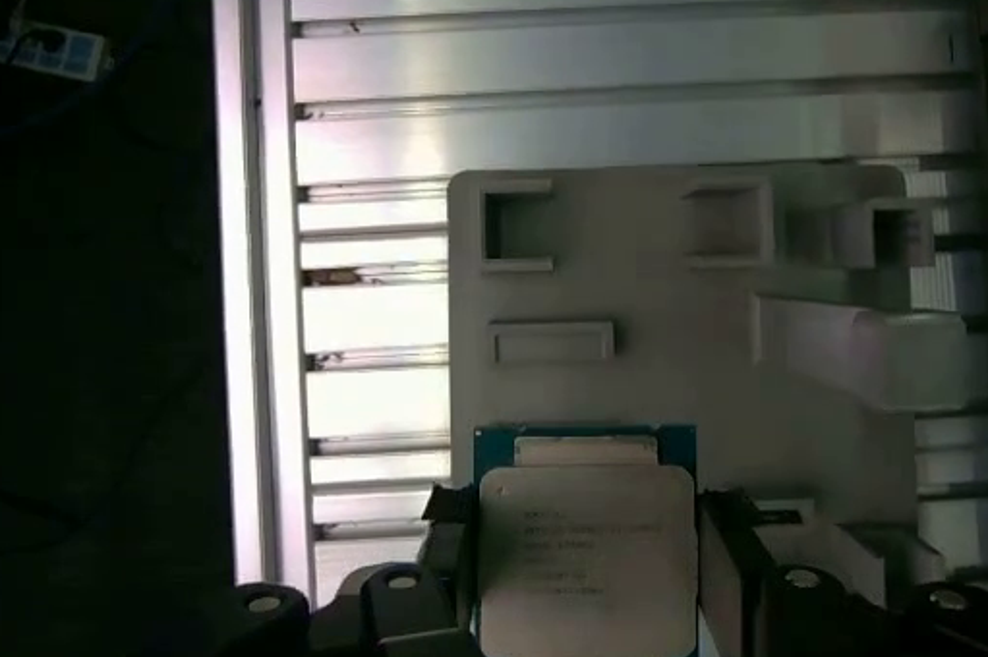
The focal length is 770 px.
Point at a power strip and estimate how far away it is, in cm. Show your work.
Pixel: (82, 58)
Endpoints: (25, 69), (35, 22)
Size in the image = sqrt((35 - 25)**2 + (69 - 22)**2) = 48 px
Actual size ~ 7.3 cm
Distance from the camera = focal length * actual size / size in the image = 770 * 7.3 / 48 = 117.1 cm
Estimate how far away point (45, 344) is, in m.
1.151
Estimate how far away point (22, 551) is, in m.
1.147
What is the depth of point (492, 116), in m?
0.365
